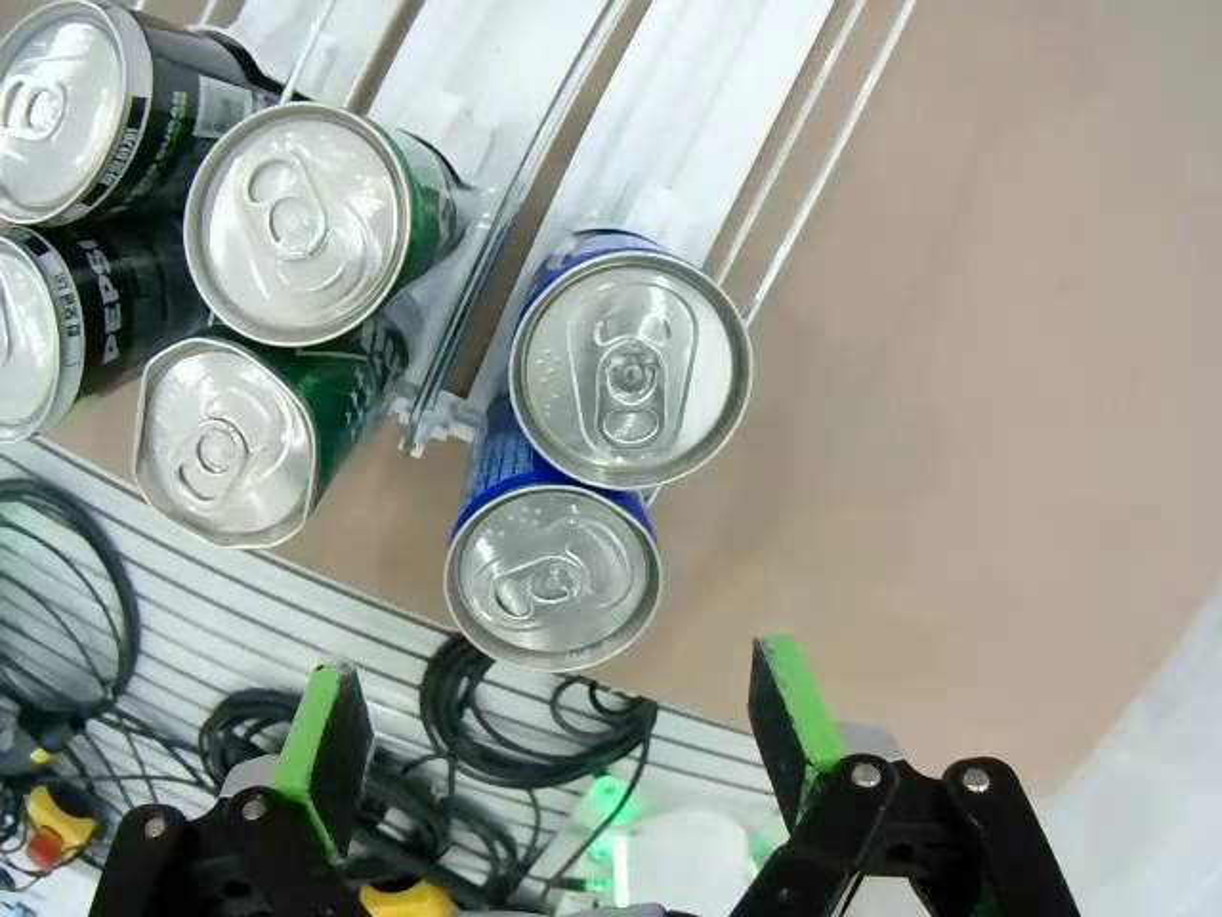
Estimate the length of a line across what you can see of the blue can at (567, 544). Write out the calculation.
Real size ≈ 4.8 cm
Endpoints: (460, 515), (659, 569)
Size in the image = sqrt((659 - 460)^2 + (569 - 515)^2) = 206 px
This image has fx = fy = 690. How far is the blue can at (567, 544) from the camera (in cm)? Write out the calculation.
Distance = focal length * real size / size in the image = 690 * 4.8 / 206 = 16.1 cm
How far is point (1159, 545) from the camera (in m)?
0.364
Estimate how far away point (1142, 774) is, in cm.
100.3
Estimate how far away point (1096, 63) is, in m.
0.244
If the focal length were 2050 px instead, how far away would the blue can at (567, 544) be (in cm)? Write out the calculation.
Distance = focal length * real size / size in the image = 2050 * 4.8 / 206 = 47.8 cm
